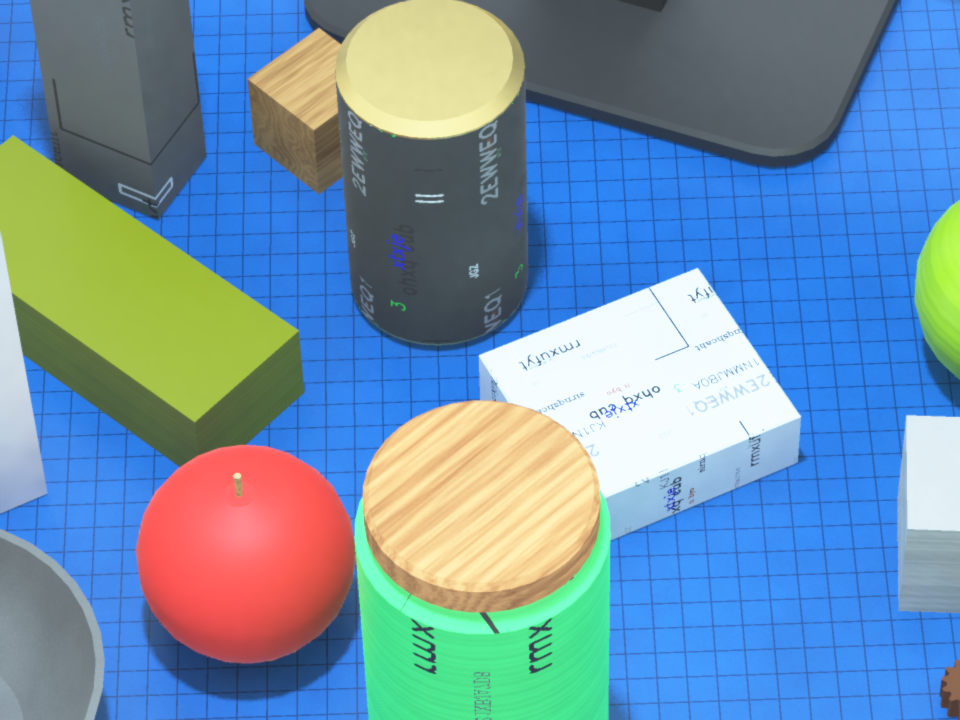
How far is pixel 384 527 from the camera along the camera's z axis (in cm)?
119.3

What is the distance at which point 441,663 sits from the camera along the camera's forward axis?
1208 mm

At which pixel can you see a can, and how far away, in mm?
[434, 169], 1346 mm

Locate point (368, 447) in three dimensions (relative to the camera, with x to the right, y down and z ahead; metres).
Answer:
(-0.040, 0.031, 1.399)

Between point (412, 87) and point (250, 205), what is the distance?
0.15m

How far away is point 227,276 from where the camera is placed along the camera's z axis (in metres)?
1.45

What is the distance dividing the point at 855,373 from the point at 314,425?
198mm

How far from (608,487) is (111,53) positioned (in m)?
0.24

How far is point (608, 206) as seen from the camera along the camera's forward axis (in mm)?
1467

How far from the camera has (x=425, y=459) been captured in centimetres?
120.9

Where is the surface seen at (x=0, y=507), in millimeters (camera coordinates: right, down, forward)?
(-170, 52, 1380)

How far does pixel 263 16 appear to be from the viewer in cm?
153.2

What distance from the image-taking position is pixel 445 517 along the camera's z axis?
1.20 meters

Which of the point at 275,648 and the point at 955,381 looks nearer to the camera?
the point at 275,648

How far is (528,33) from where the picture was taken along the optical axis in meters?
1.51

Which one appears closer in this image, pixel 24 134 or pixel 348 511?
pixel 348 511

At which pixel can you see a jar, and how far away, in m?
[484, 570], 1.182 m

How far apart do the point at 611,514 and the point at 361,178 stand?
0.482 feet
